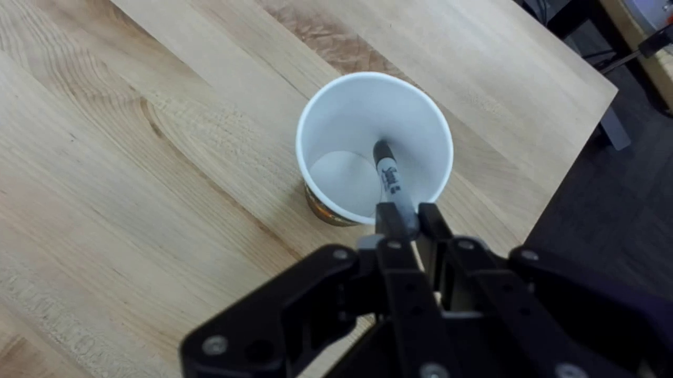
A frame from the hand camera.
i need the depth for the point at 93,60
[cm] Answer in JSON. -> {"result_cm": 30.6}
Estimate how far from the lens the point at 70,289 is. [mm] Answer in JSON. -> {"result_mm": 265}
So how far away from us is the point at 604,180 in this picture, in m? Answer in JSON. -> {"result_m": 1.463}
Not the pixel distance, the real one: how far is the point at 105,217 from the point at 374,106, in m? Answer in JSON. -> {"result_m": 0.209}
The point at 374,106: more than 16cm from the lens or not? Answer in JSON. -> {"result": true}
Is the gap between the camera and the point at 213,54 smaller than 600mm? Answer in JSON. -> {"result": true}
